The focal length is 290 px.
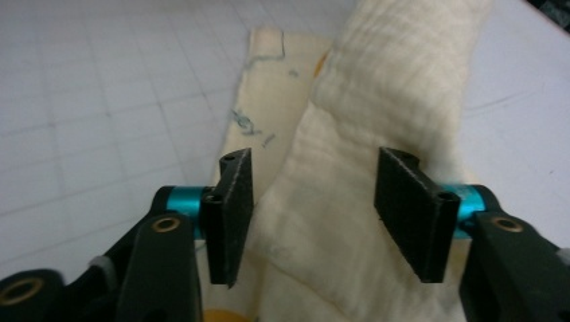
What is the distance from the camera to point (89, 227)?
0.380 feet

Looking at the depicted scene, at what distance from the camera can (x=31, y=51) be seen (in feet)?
0.506

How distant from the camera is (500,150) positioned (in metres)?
0.190

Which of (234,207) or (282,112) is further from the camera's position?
(282,112)

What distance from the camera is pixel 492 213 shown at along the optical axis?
0.071 meters

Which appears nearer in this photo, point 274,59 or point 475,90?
point 274,59

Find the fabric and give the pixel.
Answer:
[395, 74]

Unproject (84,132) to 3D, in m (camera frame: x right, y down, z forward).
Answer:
(-0.095, -0.013, 0.137)

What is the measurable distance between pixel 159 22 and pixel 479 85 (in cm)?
23.6

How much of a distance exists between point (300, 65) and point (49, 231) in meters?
0.158

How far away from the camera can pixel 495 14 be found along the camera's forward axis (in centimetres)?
29.6

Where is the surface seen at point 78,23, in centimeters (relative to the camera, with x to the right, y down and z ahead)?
(-12.2, -8.2, 17.2)

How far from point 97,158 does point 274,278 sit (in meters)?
0.096

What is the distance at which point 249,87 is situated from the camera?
17.3 centimetres

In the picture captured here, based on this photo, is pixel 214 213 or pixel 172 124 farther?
pixel 172 124

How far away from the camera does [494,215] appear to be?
0.070 metres

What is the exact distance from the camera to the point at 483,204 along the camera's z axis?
75mm
